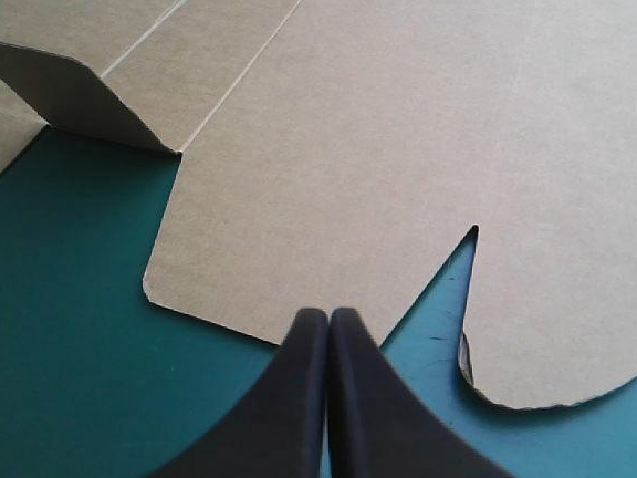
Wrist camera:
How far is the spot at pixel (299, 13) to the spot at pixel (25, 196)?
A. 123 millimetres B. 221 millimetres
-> B. 221 millimetres
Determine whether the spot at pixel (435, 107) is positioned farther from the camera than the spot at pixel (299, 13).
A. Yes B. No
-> B. No
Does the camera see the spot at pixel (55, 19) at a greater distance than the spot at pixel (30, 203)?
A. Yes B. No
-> A. Yes
